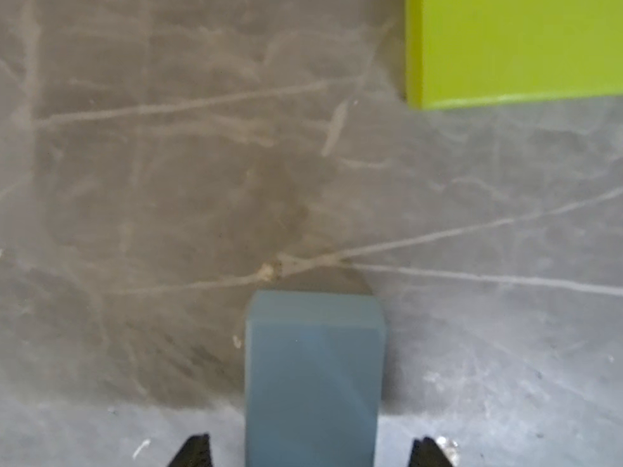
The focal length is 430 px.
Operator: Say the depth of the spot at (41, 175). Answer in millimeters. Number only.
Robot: 96
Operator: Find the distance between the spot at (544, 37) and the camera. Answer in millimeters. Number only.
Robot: 74
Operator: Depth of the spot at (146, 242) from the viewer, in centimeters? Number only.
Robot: 9.9
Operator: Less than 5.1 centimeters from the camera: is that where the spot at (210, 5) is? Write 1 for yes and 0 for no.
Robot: 0
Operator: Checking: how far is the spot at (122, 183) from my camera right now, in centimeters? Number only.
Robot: 9.6
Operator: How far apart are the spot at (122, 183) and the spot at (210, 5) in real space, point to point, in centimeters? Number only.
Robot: 4.1
